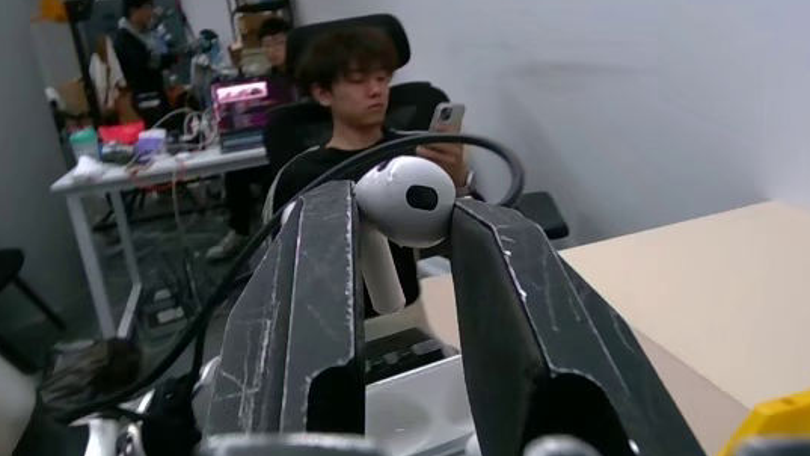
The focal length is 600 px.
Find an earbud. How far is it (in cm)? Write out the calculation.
Pixel: (406, 195)
Opposite edges: (377, 166), (445, 235)
Size in pixels = sqrt((445 - 377)^2 + (235 - 166)^2) = 97 px
True size: about 1.6 cm
Distance = focal length * true size / size in pixels = 600 * 1.6 / 97 = 9.9 cm
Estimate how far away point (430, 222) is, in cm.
9.7
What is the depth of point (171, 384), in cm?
31.0
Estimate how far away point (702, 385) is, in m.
0.488
